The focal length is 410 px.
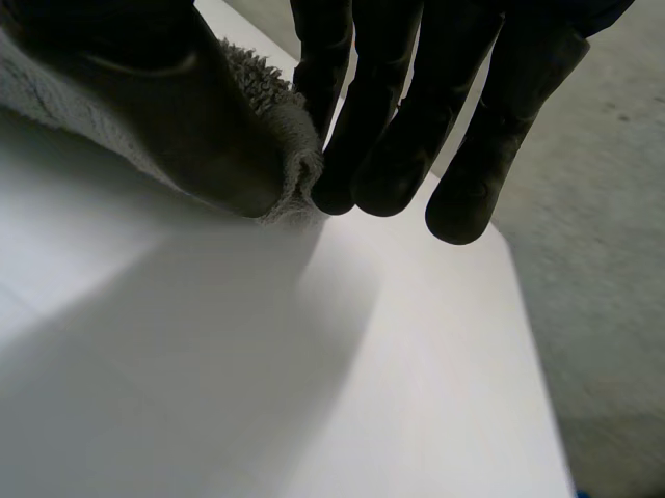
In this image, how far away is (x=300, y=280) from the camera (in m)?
0.22

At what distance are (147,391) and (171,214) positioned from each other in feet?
0.28

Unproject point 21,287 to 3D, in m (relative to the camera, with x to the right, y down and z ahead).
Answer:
(-0.096, 0.013, 0.127)

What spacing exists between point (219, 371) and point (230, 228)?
0.08 m

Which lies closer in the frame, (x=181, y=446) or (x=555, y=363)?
(x=181, y=446)

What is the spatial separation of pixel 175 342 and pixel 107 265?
0.04 meters

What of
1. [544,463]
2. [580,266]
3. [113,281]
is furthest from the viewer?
[580,266]

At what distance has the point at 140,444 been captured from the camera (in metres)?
0.12

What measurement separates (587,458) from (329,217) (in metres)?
0.78

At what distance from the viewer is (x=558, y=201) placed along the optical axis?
58.3 centimetres

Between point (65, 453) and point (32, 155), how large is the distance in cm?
11.5

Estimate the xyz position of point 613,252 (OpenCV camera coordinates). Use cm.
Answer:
(41.4, 1.0, 58.9)

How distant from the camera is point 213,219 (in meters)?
0.20

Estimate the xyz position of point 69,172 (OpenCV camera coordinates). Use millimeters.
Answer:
(-105, -30, 164)

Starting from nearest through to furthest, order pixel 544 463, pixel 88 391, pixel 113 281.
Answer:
pixel 88 391 → pixel 113 281 → pixel 544 463

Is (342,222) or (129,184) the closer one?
(129,184)

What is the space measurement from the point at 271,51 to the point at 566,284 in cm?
55.8

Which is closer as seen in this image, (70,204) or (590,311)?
(70,204)

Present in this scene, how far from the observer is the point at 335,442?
0.531ft

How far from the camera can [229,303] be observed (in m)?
0.18

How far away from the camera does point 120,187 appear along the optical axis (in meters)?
0.18

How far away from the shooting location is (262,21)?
59.6 cm

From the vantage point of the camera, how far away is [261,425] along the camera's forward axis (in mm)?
146
